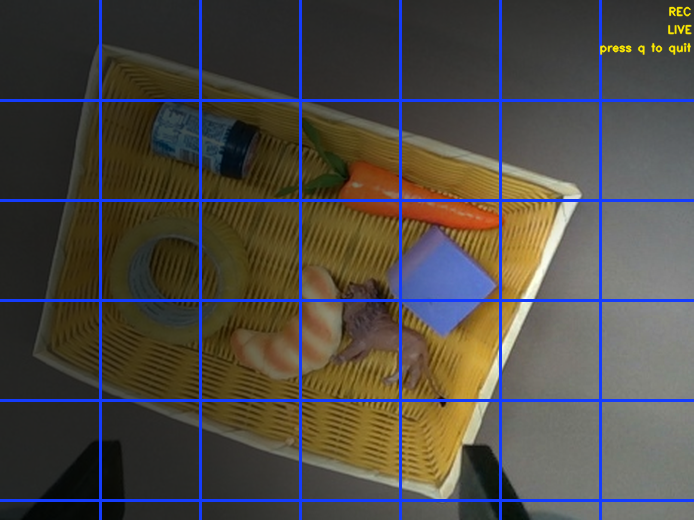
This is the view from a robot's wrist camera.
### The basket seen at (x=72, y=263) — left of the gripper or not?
Yes.

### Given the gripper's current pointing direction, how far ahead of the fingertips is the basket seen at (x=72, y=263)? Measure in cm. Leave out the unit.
33.7

